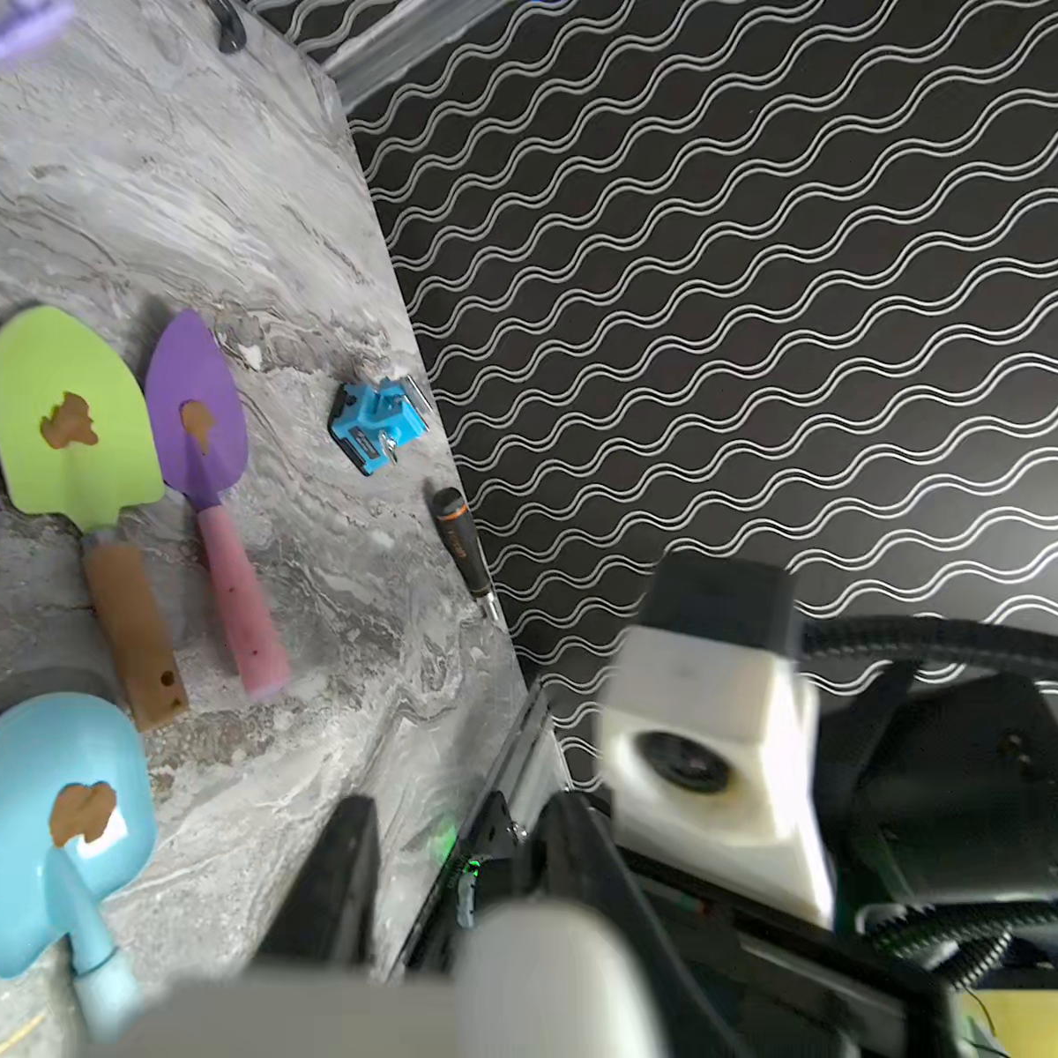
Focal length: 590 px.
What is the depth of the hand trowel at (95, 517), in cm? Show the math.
Physical span ~ 19.3 cm
Edges: (37, 307), (153, 727)
Apparent span = sqrt((153 - 37)**2 + (727 - 307)**2) = 436 px
Distance from the camera = focal length * physical span / apparent span = 590 * 19.3 / 436 = 26.1 cm
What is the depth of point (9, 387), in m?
0.26
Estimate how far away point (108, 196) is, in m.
0.35
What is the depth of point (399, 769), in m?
0.46
